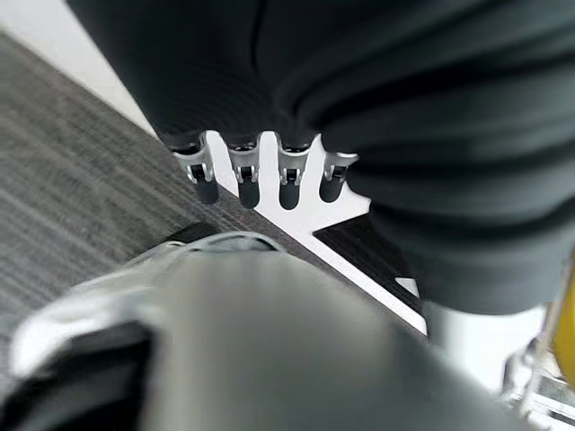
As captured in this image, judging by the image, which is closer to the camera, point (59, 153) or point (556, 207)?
point (556, 207)

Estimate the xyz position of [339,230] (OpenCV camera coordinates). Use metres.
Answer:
(0.101, -0.005, 0.608)

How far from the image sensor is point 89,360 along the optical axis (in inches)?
5.10

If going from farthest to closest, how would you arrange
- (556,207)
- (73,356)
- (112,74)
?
1. (112,74)
2. (73,356)
3. (556,207)

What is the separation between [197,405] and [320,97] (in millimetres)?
90

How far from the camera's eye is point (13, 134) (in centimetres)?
53.7

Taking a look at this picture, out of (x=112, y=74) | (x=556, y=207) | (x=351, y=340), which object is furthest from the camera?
(x=112, y=74)

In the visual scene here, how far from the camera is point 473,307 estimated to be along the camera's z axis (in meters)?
0.083

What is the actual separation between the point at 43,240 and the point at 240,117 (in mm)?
656

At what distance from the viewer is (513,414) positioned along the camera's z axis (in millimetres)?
82

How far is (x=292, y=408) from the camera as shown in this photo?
7.7cm

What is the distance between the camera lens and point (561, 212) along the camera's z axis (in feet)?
0.196

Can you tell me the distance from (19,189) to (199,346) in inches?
25.79

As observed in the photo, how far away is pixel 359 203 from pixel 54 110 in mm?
621

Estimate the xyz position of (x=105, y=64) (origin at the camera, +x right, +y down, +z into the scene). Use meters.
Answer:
(-0.362, -0.327, 0.544)

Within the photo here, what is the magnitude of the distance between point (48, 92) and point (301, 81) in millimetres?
733

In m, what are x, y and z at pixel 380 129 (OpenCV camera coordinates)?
(0.020, -0.023, 0.064)

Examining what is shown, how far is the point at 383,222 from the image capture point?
85mm

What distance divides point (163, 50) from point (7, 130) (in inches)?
28.29

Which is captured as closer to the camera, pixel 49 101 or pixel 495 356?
pixel 495 356

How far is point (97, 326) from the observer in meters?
0.150

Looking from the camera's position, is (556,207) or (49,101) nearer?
(556,207)

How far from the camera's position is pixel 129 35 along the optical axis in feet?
0.198
